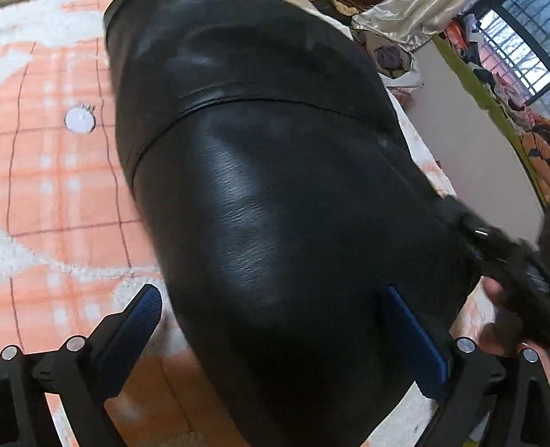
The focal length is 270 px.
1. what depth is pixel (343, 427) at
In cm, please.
8.8
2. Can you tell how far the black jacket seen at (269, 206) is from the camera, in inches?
3.5
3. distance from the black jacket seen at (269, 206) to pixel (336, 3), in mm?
1638
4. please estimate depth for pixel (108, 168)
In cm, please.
15.1
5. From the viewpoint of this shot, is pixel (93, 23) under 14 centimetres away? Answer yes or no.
No.
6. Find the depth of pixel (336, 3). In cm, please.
112.3
